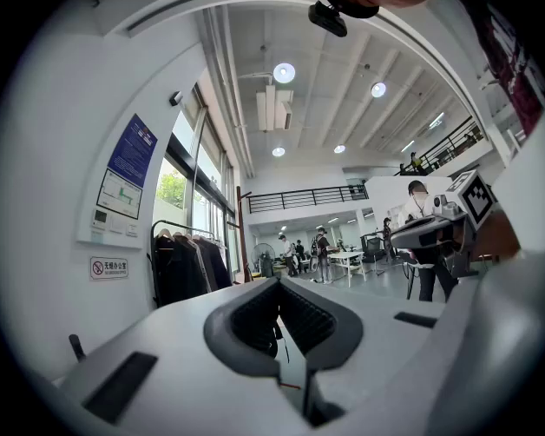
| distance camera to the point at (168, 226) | 37 in |
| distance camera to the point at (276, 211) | 220 in |
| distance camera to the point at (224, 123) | 115 in |
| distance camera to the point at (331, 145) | 219 in |
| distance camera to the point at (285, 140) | 194 in |
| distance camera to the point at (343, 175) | 226 in |
